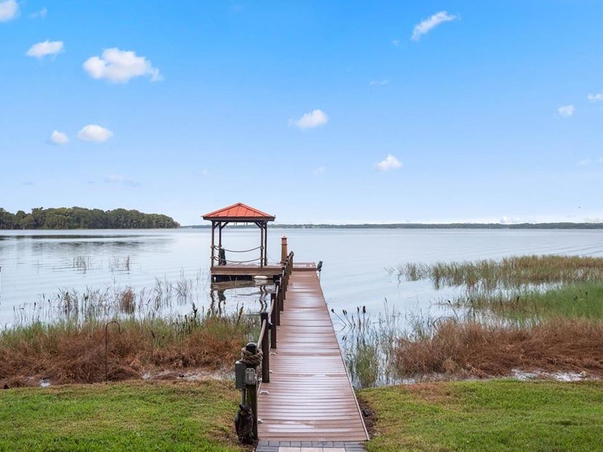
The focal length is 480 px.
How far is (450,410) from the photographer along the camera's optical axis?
7.00 m

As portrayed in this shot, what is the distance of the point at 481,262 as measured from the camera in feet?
103

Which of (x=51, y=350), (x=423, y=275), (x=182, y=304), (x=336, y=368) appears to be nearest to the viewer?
(x=336, y=368)

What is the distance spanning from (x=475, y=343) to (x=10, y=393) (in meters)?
9.20

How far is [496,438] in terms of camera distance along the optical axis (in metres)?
5.64

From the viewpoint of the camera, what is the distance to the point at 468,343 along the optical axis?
11.0 m

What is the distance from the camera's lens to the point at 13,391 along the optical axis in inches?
318

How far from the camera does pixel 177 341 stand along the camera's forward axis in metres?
11.4

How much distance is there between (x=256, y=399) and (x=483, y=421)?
2977 millimetres

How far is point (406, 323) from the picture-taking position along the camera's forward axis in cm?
1583

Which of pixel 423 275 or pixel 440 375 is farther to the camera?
pixel 423 275

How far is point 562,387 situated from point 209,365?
6737 millimetres

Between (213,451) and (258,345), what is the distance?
199cm

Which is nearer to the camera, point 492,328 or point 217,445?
point 217,445

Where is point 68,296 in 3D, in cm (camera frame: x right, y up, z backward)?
(-912, -276, -1891)

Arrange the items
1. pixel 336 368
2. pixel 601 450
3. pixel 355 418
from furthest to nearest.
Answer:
pixel 336 368
pixel 355 418
pixel 601 450

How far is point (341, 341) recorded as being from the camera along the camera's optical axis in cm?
1332

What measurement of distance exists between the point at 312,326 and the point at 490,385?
509cm

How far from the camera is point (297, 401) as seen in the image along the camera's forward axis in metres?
7.09

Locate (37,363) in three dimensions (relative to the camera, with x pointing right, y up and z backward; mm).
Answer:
(-5426, -2831, -9917)

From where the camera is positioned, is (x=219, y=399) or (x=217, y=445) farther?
(x=219, y=399)

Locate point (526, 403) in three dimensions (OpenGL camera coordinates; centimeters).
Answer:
(332, -263, -721)

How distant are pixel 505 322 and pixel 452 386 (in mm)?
7128
